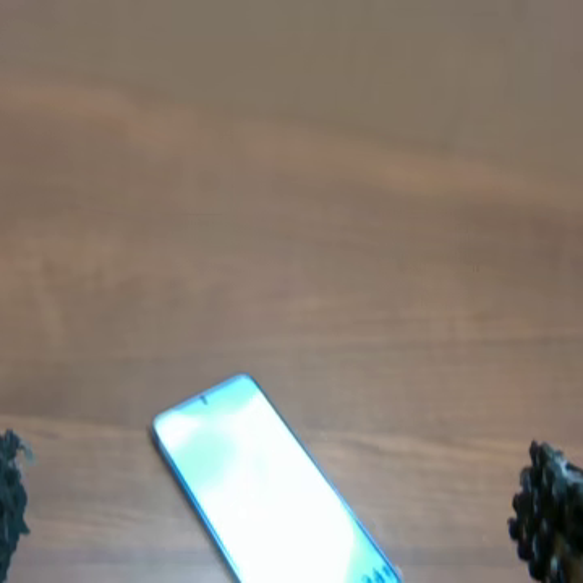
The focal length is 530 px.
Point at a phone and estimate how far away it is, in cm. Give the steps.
Location: (287, 531)
Edge pixels: (217, 544), (318, 468)
Size in pixels = sqrt((318 - 217)^2 + (544 - 468)^2) = 126 px
Real size: about 7.4 cm
Depth = focal length * real size / size in pixels = 530 * 7.4 / 126 = 31.1 cm
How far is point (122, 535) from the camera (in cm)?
27.7
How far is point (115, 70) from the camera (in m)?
0.535
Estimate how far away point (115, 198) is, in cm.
44.0
